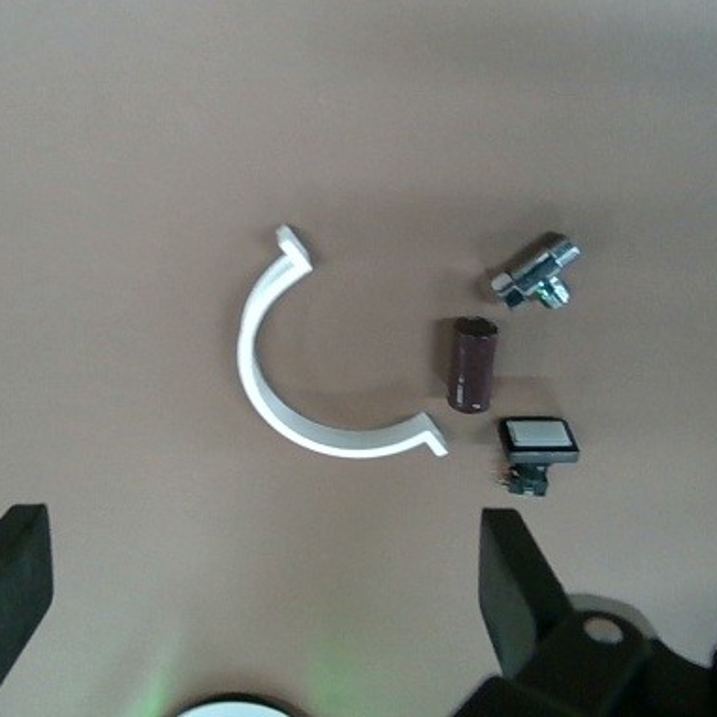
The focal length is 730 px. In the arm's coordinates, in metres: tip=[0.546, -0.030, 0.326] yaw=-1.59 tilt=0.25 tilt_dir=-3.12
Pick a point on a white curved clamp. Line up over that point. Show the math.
White curved clamp: at (335, 443)
Spot straight below the gripper: (288, 202)
Gap right in the image ~ 0.028 m
Gap up in the image ~ -0.174 m
Image right, in the arm's axes = (cos(yaw), sin(yaw)) = (cos(-1.59), sin(-1.59)) = (-0.019, -1.000)
Image up, in the arm's axes = (-sin(yaw), cos(yaw)) = (1.000, -0.019)
Move = gap right * image right + gap up * image up = 0.028 * (-0.019, -1.000) + (-0.174) * (1.000, -0.019) = (-0.175, -0.025) m
New position = tip + move = (0.546, -0.030) + (-0.175, -0.025) = (0.371, -0.055) m
Length of the move = sqrt((-0.175)**2 + (-0.025)**2) = 0.177 m
Already lined up (within 0.02 m)? 0.177 >= 0.02, so no
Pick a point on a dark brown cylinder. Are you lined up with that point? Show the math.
Dark brown cylinder: at (475, 339)
Spot straight below the gripper: (288, 202)
Gap right in the image ~ 0.121 m
Gap up in the image ~ -0.090 m
Image right, in the arm's axes = (cos(yaw), sin(yaw)) = (cos(-1.59), sin(-1.59)) = (-0.019, -1.000)
Image up, in the arm's axes = (-sin(yaw), cos(yaw)) = (1.000, -0.019)
Move = gap right * image right + gap up * image up = 0.121 * (-0.019, -1.000) + (-0.090) * (1.000, -0.019) = (-0.092, -0.119) m
New position = tip + move = (0.546, -0.030) + (-0.092, -0.119) = (0.454, -0.149) m
Length of the move = sqrt((-0.092)**2 + (-0.119)**2) = 0.150 m
Lined up (within 0.02 m)? 0.150 >= 0.02, so no
